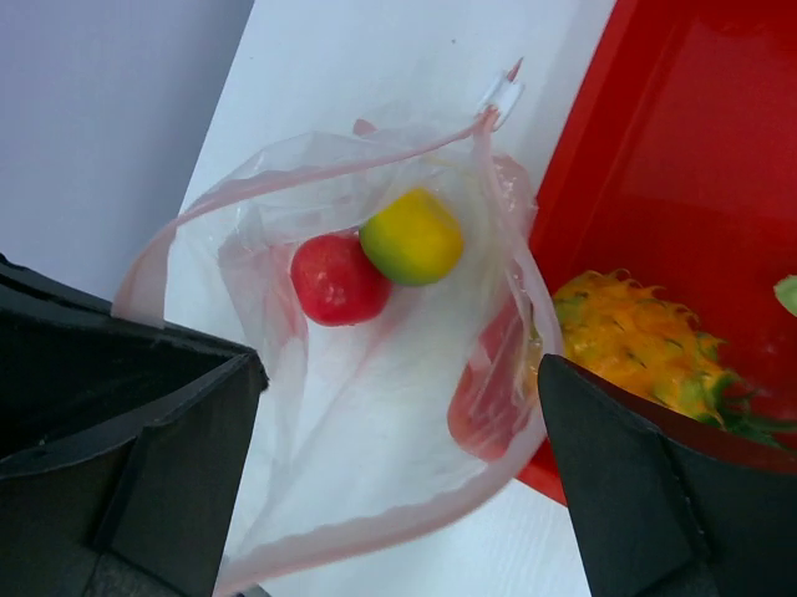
Question: teleop here, will the yellow-green fruit at pixel (414, 236) fit between the pads at 3 centimetres open?
Answer: no

Question: Which of the two, the orange pineapple at pixel (635, 343) or the yellow-green fruit at pixel (414, 236), is further from the camera?
Answer: the yellow-green fruit

Question: Range to the red fruit at pixel (336, 281)? I need it in centimeters. Roughly is fine. Don't use digits.
Answer: thirty-five centimetres

